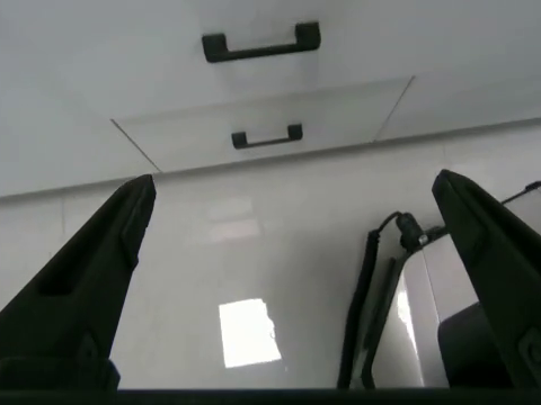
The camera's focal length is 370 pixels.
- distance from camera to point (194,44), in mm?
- 317 mm
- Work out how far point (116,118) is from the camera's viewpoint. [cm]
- 39.4 cm
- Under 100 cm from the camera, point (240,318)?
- yep
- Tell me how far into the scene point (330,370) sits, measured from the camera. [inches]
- 27.2 in
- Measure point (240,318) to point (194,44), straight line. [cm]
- 51.6 cm
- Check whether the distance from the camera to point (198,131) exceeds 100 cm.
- nope
